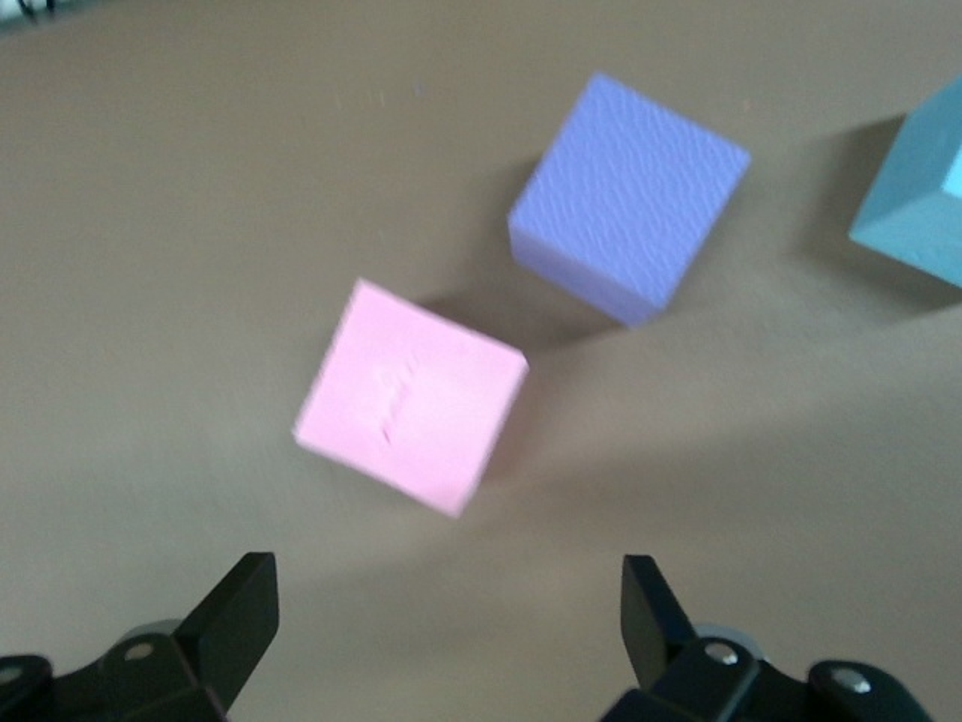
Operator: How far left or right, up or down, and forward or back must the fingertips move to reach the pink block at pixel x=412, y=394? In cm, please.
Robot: Left: 1.5 centimeters, up: 5.0 centimeters, forward: 4.0 centimeters
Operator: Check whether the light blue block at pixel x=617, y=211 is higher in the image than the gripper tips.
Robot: Yes
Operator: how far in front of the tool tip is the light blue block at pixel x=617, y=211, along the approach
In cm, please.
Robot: ~4.0 centimeters
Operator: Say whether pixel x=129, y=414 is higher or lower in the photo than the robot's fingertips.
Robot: Higher
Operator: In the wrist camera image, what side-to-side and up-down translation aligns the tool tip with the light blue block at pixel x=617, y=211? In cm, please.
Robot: Right: 5.4 centimeters, up: 11.1 centimeters
